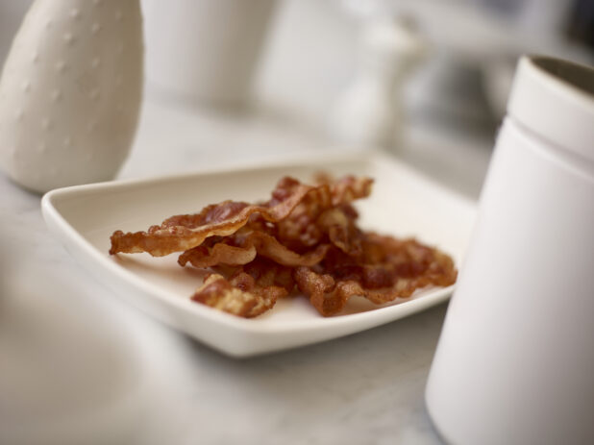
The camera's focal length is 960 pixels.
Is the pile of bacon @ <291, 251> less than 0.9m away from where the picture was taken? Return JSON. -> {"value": true}
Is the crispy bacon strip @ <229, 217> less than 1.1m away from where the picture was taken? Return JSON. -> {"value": true}
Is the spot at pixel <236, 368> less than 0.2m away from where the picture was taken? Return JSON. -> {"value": false}
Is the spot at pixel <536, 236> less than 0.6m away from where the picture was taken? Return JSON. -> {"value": true}
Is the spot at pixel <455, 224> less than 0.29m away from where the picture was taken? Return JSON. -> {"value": false}
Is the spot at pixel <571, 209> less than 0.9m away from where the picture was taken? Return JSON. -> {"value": true}
